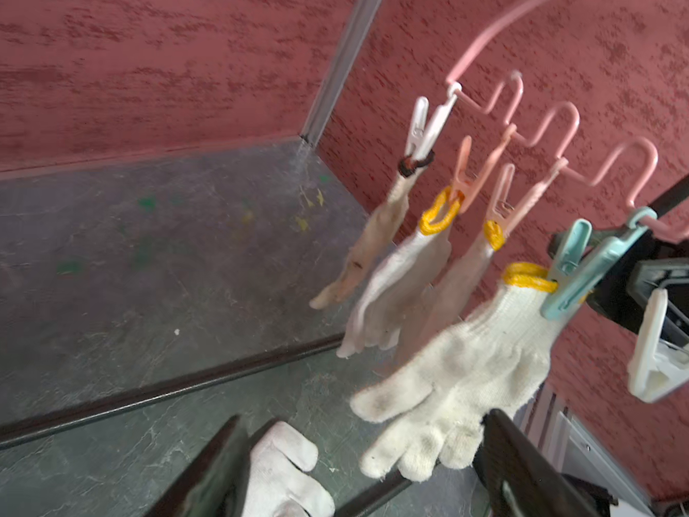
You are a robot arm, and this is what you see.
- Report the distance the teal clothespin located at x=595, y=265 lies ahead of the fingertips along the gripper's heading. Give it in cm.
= 12.6
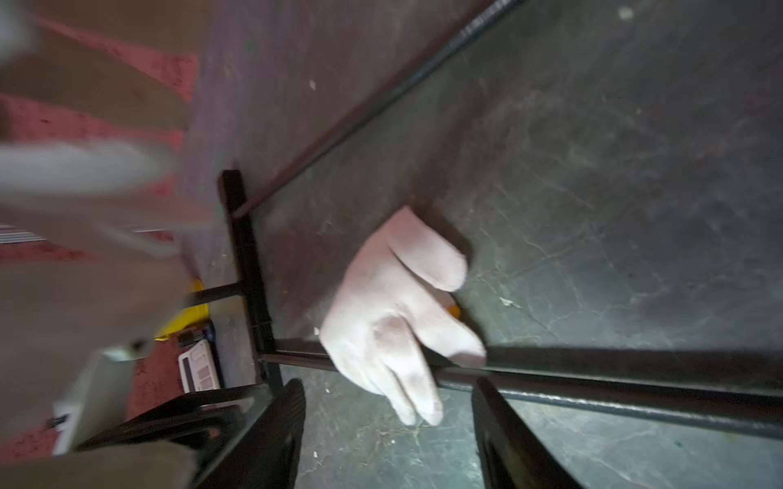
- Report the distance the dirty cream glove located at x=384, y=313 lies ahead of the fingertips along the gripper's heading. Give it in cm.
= 9.7
